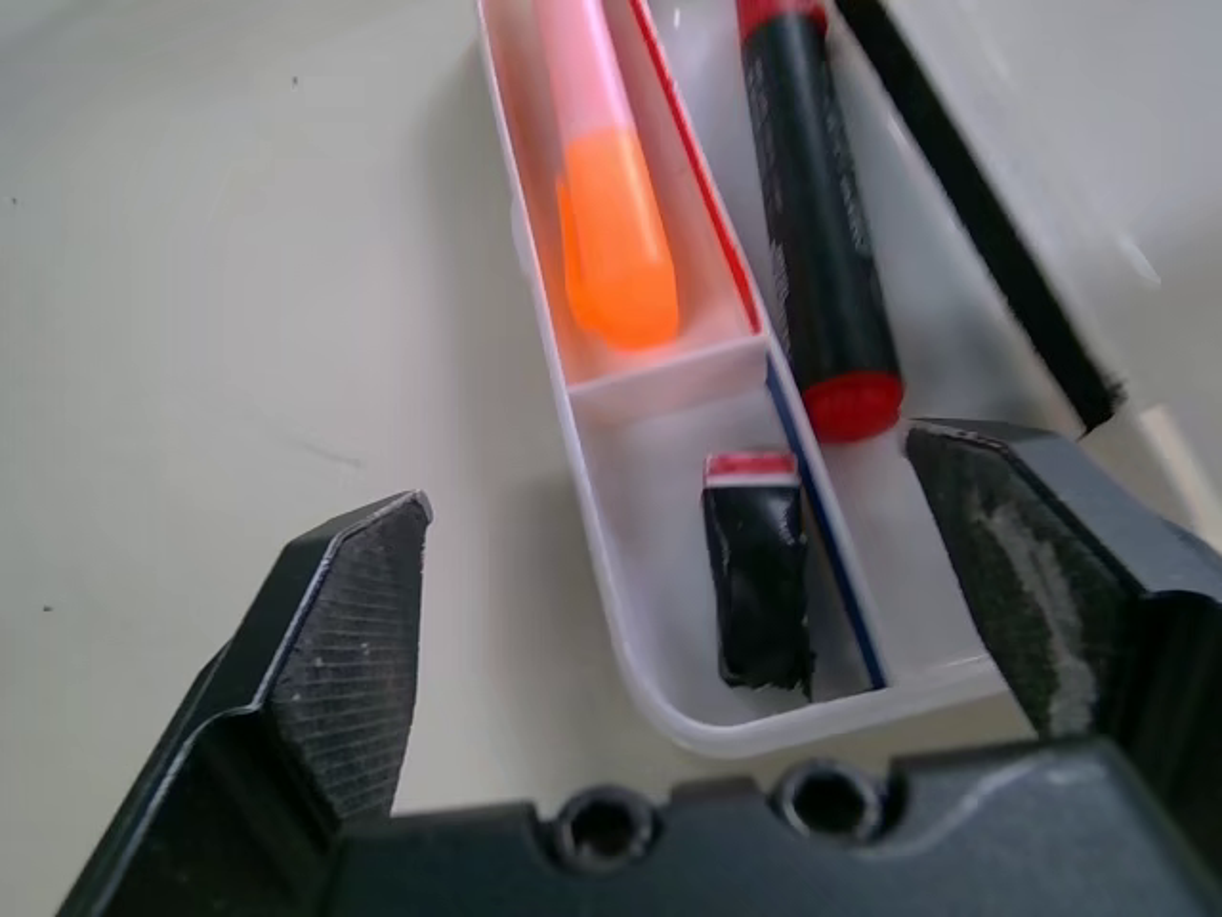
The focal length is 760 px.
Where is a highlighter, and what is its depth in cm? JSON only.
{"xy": [621, 291], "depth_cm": 13.1}
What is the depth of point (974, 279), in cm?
14.5
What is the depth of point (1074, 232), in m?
0.13
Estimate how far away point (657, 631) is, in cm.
12.3
